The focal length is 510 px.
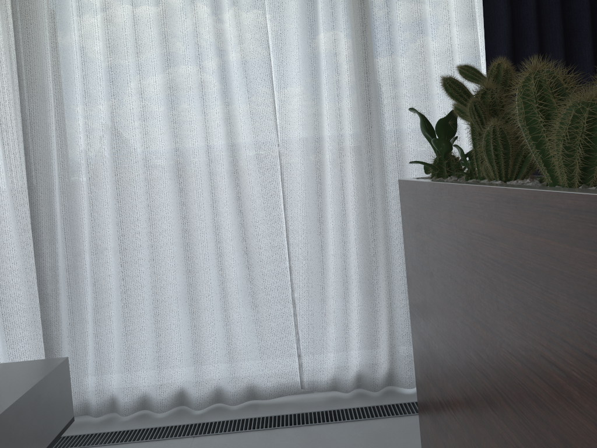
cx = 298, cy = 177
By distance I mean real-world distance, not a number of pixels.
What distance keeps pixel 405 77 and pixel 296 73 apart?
0.49 metres

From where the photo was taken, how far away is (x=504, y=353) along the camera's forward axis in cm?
84

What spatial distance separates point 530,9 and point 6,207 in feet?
8.05

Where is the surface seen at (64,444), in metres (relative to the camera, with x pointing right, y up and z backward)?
(-0.94, -1.07, -2.08)

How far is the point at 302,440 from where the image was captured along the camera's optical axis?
195 centimetres

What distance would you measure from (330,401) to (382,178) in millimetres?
1000

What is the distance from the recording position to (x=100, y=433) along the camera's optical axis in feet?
7.03

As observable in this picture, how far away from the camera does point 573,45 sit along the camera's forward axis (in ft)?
7.40

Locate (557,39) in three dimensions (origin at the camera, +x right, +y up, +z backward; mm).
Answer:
(1112, 592, -2209)

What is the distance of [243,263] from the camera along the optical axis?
2.24m

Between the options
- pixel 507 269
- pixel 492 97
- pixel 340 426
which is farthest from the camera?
pixel 340 426

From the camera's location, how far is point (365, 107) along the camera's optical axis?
2.24 meters

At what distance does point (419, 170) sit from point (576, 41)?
0.87 meters

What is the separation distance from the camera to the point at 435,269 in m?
1.22

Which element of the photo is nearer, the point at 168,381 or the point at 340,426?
the point at 340,426

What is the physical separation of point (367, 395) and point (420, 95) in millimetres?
1340

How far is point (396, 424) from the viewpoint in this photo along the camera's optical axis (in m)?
2.00

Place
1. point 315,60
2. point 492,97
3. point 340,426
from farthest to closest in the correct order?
point 315,60
point 340,426
point 492,97

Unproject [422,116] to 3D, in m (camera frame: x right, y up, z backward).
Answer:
(0.32, 0.16, -1.33)

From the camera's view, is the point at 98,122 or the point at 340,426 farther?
the point at 98,122

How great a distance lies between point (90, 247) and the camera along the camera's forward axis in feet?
7.38

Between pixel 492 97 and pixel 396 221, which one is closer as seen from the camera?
pixel 492 97

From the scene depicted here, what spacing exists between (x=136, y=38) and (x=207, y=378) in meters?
1.52
